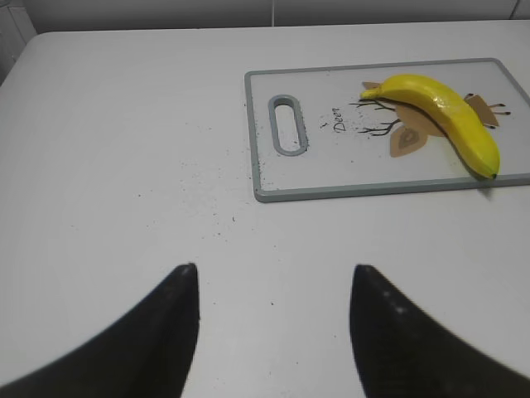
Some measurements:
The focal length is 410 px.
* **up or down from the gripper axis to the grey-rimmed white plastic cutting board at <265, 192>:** down
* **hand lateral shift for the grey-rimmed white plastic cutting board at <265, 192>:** 0.6 centimeters to the left
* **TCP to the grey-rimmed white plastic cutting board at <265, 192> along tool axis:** 29.9 centimeters
